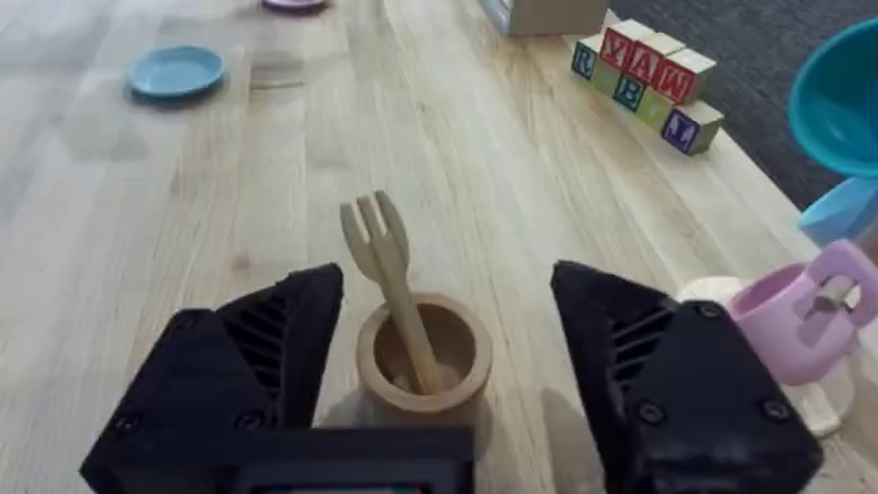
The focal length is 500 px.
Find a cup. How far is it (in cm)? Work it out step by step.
Pixel: (800, 338)
Edges: (787, 267), (845, 353)
Span in pixels = √((845 − 787)² + (353 − 267)²) = 104 px
Physical span ≈ 4.5 cm
Depth = focal length × physical span ÷ span in pixels = 500 × 4.5 ÷ 104 = 21.6 cm
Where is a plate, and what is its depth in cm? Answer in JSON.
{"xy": [174, 73], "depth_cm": 43.6}
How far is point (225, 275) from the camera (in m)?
0.300
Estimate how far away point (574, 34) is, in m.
0.551
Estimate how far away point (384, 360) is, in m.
0.230
